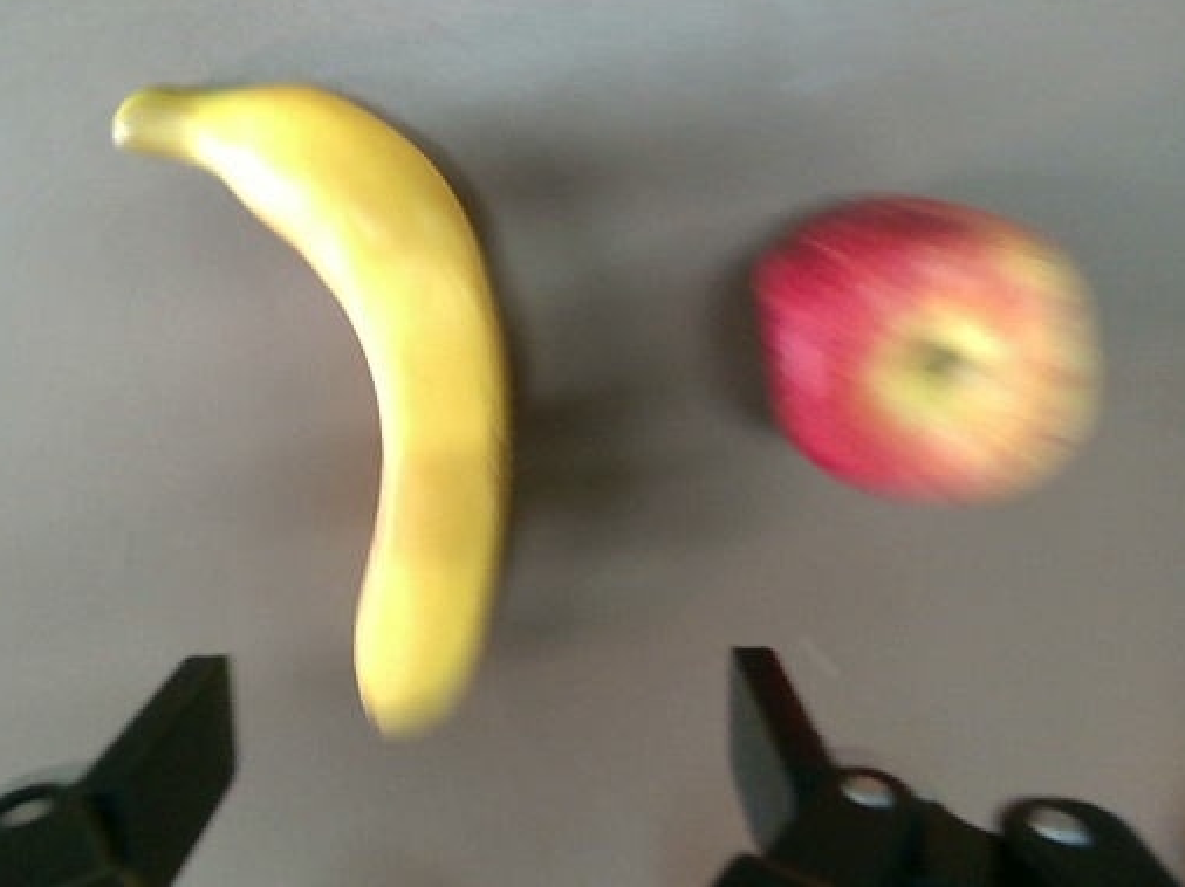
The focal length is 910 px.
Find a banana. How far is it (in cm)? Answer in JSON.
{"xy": [336, 183], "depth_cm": 21.5}
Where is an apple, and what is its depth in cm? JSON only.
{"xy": [928, 326], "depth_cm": 19.0}
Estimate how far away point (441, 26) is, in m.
0.228
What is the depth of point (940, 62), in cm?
22.9
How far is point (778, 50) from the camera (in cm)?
22.8
